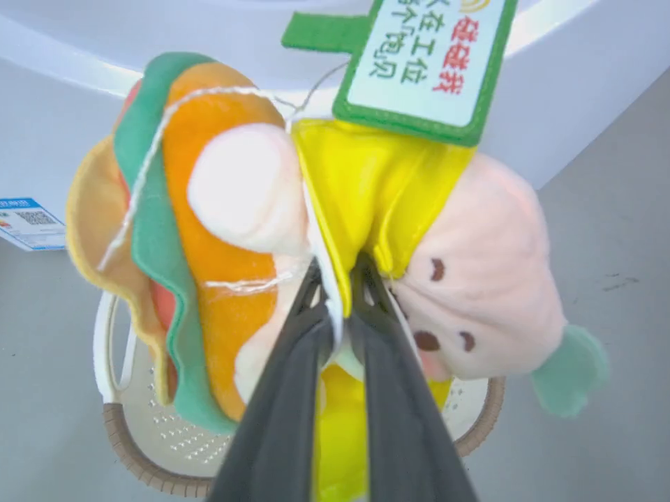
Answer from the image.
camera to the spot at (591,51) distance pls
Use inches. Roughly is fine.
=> 9 inches
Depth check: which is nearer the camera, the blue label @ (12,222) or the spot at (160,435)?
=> The spot at (160,435)
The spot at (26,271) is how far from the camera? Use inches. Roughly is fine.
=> 18 inches
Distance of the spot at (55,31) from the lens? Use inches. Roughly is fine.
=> 9 inches
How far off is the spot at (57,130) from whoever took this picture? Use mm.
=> 275 millimetres
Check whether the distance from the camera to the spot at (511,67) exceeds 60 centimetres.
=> Nope
